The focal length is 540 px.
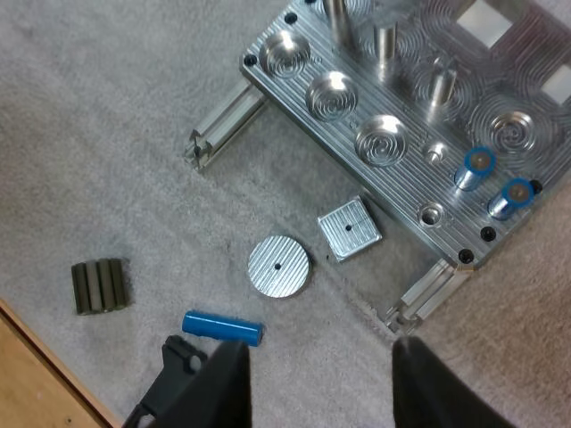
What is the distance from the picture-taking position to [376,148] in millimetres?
406

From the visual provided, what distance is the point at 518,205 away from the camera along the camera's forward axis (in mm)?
340

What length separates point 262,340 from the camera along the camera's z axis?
451 mm

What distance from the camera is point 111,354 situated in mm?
468

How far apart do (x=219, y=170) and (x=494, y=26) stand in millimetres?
248

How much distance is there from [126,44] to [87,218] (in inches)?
6.61

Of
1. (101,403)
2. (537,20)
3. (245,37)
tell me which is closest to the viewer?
(537,20)

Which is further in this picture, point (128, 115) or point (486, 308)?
point (128, 115)

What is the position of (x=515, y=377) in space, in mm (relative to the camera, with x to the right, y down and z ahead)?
(170, 118, 418)

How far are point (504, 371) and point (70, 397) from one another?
0.356 metres

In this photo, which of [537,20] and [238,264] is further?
[238,264]

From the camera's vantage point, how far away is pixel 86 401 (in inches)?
18.34

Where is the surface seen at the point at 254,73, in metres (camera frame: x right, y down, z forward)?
(-0.029, -0.118, 0.427)

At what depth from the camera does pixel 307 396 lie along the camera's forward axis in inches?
17.27

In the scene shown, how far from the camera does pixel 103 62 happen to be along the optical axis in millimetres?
513

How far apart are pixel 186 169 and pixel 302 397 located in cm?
21.9

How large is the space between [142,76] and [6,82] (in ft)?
0.449

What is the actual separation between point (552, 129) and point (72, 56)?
0.424m

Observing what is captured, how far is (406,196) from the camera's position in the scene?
0.396 m

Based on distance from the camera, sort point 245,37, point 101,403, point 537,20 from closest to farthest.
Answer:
point 537,20 < point 101,403 < point 245,37

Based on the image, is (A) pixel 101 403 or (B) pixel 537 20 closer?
(B) pixel 537 20

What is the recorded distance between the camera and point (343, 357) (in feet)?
1.442

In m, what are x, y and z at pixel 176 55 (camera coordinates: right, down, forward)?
(-0.107, -0.154, 0.503)
